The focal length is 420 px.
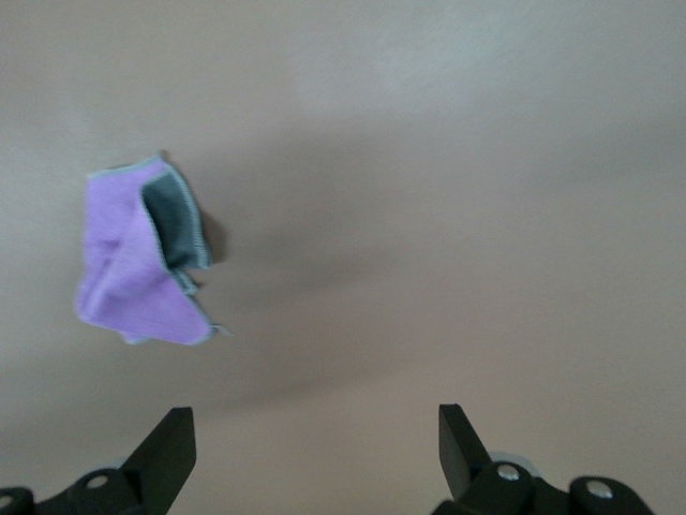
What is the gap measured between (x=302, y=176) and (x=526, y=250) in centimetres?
23.3

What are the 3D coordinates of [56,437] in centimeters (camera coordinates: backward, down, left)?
(-52.8, 22.9, 37.2)

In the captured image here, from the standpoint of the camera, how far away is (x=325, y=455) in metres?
0.52

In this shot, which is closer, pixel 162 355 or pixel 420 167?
pixel 420 167

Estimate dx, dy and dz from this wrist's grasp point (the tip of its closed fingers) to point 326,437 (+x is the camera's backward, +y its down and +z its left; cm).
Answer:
(-34.5, 15.9, 1.3)

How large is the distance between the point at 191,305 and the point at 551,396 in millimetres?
417

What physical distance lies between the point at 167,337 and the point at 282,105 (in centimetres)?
27.8

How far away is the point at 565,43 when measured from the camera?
13.68 inches

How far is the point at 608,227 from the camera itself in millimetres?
400

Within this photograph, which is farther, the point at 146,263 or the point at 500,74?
the point at 146,263

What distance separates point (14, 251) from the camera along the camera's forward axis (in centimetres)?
44.4

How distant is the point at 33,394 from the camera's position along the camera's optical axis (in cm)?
50.6

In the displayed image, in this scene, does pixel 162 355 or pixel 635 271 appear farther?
pixel 162 355

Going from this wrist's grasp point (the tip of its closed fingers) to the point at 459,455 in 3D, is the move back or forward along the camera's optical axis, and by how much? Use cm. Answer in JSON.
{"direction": "back", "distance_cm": 4.4}

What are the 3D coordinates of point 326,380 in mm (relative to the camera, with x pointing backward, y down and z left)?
(-480, 140, 22)

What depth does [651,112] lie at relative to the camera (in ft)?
1.19

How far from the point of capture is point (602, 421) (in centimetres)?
47.9

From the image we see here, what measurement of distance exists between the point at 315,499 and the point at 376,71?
51.9 centimetres

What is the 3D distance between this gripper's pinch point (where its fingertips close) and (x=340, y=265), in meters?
0.27

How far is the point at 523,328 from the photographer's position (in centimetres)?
44.3

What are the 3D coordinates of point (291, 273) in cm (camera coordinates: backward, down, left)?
(-43.5, 1.5, 5.7)

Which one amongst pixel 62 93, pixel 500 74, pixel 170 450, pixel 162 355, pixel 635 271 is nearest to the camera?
pixel 170 450

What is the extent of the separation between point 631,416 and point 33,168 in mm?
701

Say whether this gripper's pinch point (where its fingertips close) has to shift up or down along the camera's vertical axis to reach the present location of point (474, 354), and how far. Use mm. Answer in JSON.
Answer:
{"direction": "down", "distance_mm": 46}

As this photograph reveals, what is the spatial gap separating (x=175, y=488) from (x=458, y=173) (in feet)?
1.12

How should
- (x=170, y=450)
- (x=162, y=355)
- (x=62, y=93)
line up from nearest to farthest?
1. (x=170, y=450)
2. (x=62, y=93)
3. (x=162, y=355)

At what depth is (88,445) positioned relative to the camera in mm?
531
